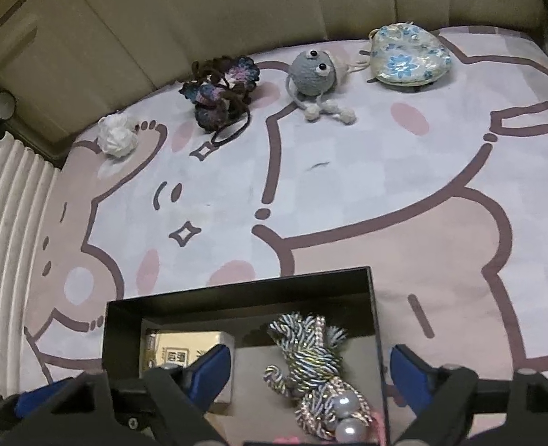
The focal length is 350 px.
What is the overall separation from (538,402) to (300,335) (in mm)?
161

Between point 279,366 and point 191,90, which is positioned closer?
point 279,366

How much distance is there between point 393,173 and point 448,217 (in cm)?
6.1

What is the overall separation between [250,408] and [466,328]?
0.168 metres

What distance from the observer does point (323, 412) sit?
0.183 metres

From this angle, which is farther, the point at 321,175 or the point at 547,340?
the point at 321,175

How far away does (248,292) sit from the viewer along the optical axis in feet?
0.712

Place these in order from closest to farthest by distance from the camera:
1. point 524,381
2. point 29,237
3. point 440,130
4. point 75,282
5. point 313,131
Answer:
point 524,381 → point 440,130 → point 313,131 → point 75,282 → point 29,237

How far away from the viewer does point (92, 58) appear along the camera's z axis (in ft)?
1.295

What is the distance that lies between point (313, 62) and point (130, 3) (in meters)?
0.239

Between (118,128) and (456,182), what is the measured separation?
0.386m

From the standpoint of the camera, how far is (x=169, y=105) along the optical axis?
43.0 centimetres

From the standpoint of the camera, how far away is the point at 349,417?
175 millimetres

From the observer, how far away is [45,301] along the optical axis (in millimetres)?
373

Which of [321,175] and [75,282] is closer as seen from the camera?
[321,175]

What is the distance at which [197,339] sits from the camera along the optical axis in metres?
0.241

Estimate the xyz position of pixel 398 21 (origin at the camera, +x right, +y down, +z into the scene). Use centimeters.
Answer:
(14.4, -25.7, 35.9)

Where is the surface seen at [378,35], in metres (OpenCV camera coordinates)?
(0.108, -0.212, 0.333)

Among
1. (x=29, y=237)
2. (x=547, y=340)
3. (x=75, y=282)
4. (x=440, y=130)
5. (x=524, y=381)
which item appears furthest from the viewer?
(x=29, y=237)

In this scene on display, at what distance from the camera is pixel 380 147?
0.299m

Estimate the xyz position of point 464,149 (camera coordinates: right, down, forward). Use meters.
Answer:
(0.168, -0.071, 0.272)

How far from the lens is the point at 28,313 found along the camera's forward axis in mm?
386

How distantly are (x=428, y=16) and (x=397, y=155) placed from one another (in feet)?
0.728
